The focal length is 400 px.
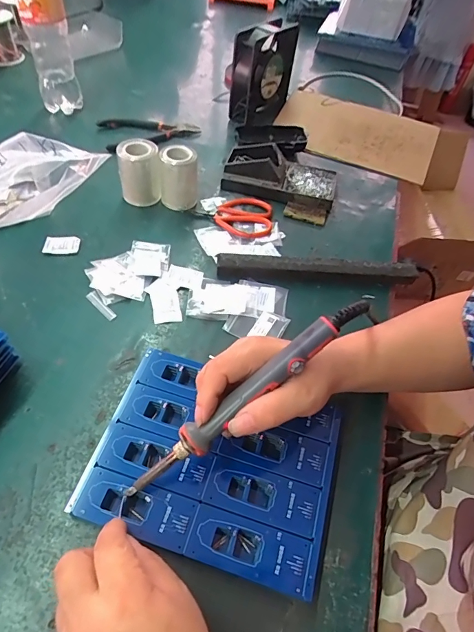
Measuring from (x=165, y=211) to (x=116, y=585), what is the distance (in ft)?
1.50

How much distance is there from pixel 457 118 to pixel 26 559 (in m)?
2.64

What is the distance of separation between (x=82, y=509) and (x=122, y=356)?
15.6cm

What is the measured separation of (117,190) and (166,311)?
8.88 inches

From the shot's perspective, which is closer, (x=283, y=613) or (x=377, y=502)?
(x=283, y=613)

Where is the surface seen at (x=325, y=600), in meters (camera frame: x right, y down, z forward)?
(0.066, 0.215, 0.277)

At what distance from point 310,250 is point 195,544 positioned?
372 millimetres

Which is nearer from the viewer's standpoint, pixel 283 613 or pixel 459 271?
pixel 283 613

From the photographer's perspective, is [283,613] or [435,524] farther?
[435,524]

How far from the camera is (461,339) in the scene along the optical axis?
0.36 metres

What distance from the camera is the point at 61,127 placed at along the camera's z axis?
0.68 m

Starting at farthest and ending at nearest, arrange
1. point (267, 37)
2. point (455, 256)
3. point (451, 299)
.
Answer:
point (455, 256), point (267, 37), point (451, 299)

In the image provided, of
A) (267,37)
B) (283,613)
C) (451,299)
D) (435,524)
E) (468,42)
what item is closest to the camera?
(283,613)

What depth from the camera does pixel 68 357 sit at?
38.9 centimetres

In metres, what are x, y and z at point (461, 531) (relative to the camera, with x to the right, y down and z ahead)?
(0.163, 0.157, 0.278)

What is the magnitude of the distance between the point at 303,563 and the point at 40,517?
208mm

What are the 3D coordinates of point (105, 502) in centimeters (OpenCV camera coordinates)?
(-10.2, 14.5, 28.7)

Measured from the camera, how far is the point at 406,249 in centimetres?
129.5

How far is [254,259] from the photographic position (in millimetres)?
478

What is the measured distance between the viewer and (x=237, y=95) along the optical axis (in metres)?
0.70

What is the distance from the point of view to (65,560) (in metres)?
0.23

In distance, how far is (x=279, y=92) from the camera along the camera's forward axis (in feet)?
2.41

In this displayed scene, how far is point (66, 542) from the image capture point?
0.919 ft
